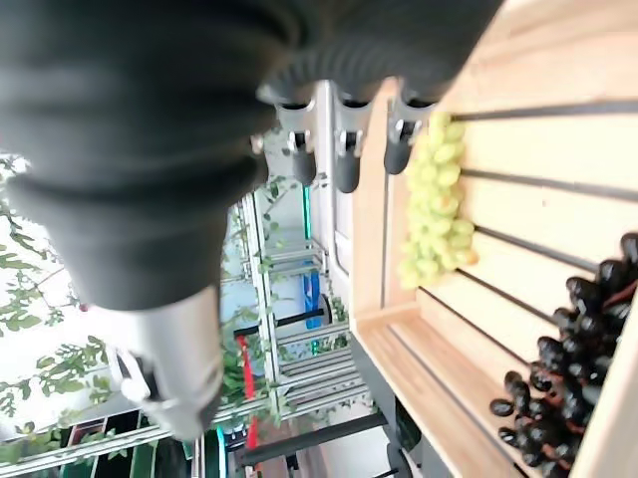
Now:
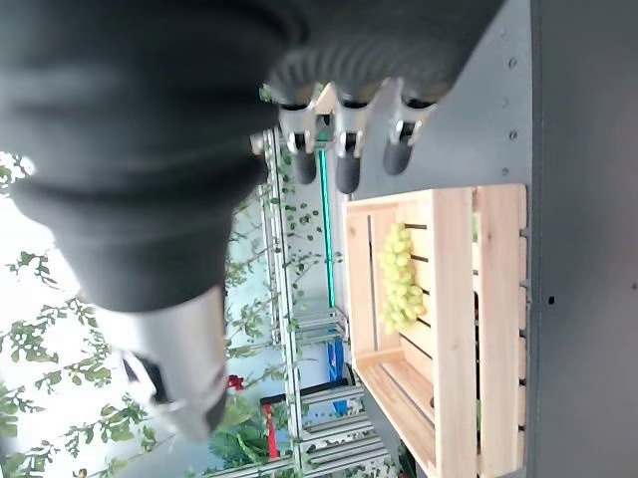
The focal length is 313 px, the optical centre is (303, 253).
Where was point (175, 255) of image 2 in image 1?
on the gripper
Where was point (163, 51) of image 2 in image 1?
on the gripper
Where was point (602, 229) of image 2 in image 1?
out of view
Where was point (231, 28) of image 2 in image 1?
on the gripper
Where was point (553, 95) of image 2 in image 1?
out of view
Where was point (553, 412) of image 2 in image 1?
out of view
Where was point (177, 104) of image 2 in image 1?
on the gripper
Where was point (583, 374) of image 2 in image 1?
out of view
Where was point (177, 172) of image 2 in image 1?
on the gripper
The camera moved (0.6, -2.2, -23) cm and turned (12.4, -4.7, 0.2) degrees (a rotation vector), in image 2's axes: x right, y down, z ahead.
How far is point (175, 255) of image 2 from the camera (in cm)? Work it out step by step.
In image 1: it moves with the camera, so can't triangulate
Depth ≈ 5.4 cm
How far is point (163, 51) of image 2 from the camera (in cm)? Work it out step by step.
In image 1: it moves with the camera, so can't triangulate
Depth ≈ 4.4 cm
